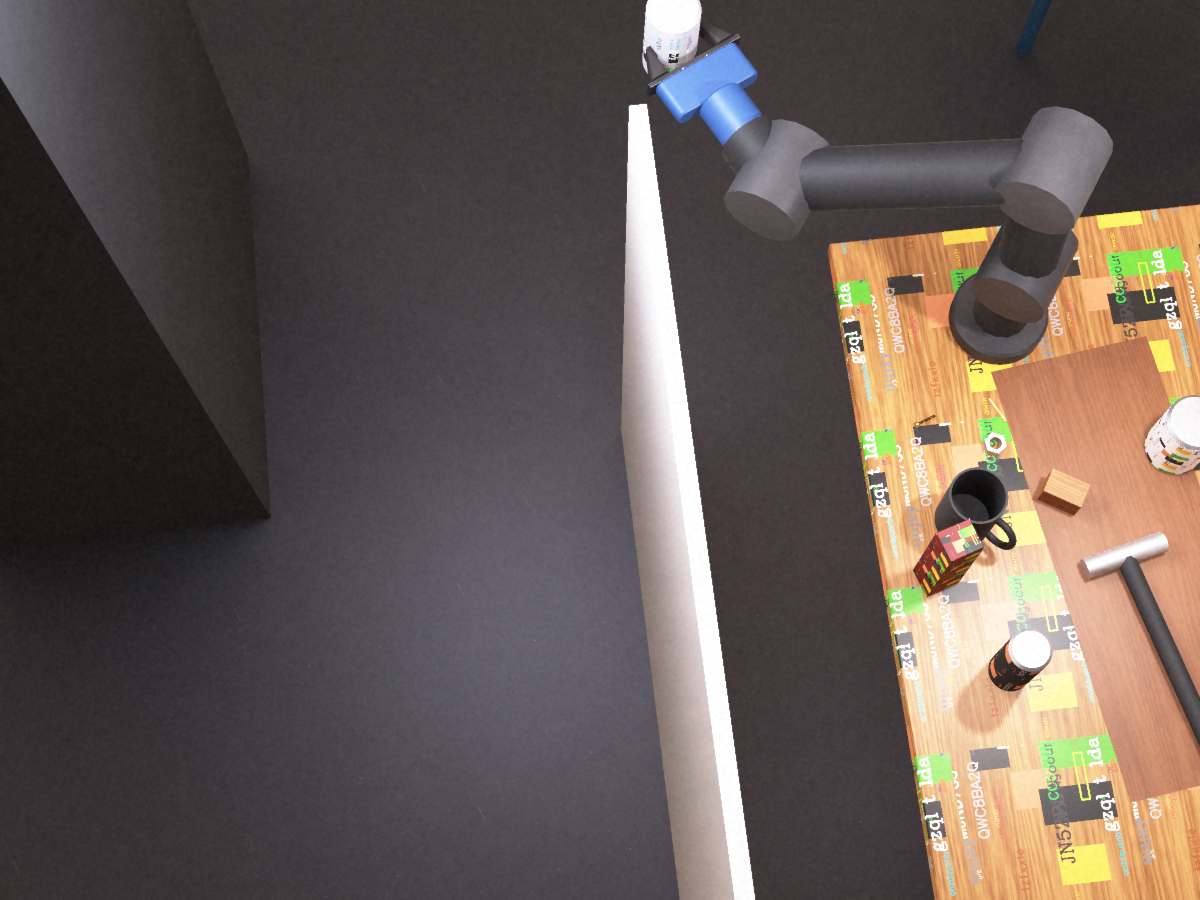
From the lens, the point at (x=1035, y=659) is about 2.25 m away.
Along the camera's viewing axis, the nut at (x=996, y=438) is 2.47 m out.
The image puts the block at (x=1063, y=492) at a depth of 2.41 m.
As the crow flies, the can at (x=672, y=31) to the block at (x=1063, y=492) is 0.77 m.
